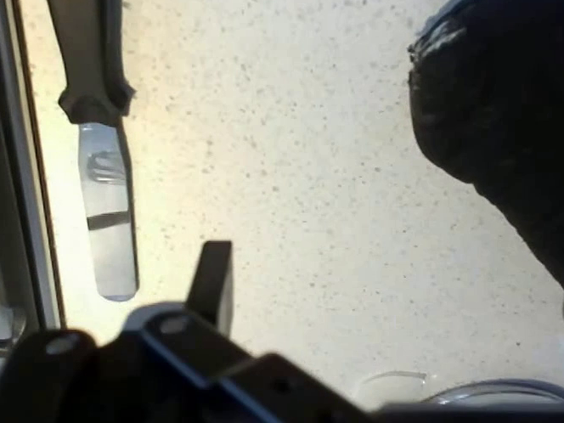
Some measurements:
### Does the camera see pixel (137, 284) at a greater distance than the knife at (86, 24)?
yes

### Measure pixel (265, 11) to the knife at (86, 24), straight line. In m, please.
It's about 0.086m.

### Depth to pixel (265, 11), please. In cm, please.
30.7cm.

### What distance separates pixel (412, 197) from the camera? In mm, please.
Estimated at 394mm.

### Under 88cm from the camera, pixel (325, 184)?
yes

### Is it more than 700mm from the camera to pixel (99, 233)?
no

